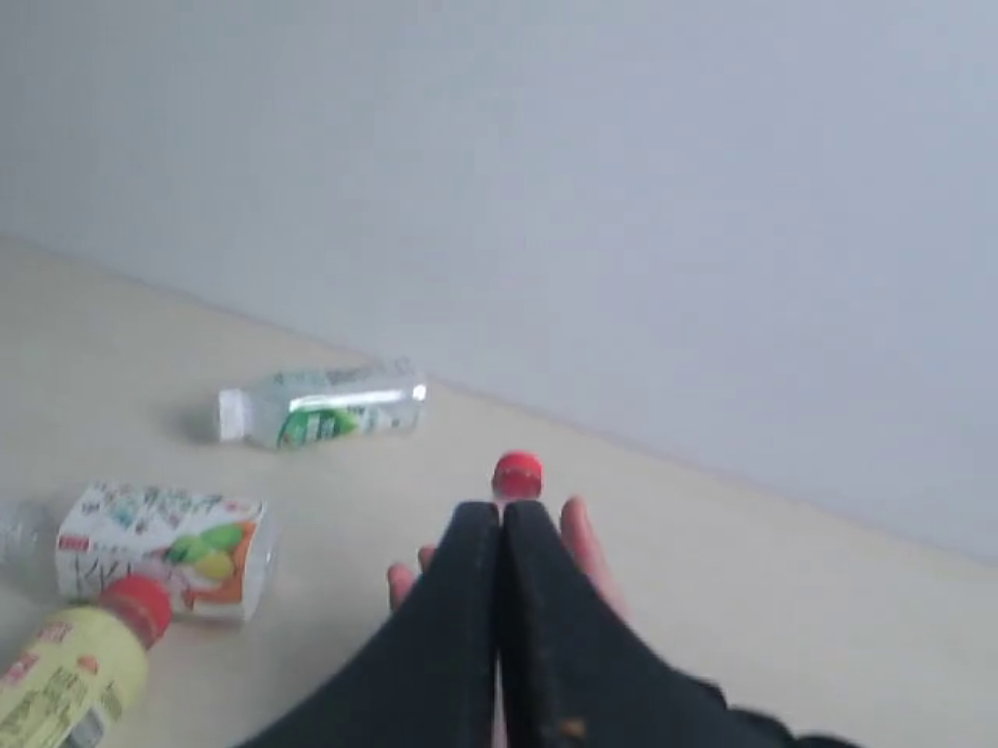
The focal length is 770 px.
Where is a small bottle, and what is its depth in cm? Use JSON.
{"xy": [70, 686], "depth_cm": 36.7}
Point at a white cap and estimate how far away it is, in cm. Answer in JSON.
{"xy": [230, 421], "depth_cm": 61.9}
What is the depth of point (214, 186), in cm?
79.1
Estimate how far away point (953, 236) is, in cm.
57.7
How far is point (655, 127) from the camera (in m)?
0.62
